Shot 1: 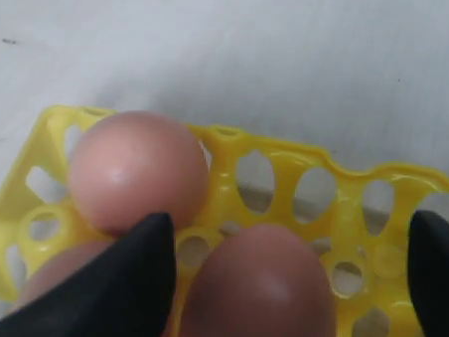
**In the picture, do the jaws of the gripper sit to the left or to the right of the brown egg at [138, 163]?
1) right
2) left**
1) right

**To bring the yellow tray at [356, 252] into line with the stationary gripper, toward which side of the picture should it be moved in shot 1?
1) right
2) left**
2) left

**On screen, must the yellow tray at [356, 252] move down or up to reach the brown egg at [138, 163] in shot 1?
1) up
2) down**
1) up

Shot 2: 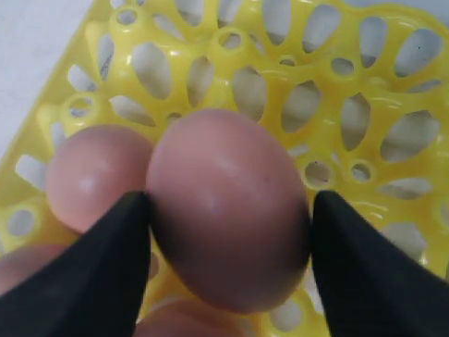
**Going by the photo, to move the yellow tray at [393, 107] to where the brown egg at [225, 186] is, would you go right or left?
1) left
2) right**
1) left

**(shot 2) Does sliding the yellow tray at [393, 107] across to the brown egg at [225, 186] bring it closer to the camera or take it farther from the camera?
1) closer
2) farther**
1) closer

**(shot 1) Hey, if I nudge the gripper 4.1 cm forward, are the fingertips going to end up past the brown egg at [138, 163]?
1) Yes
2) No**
1) Yes

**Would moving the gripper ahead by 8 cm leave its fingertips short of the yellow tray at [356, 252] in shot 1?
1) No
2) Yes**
1) No

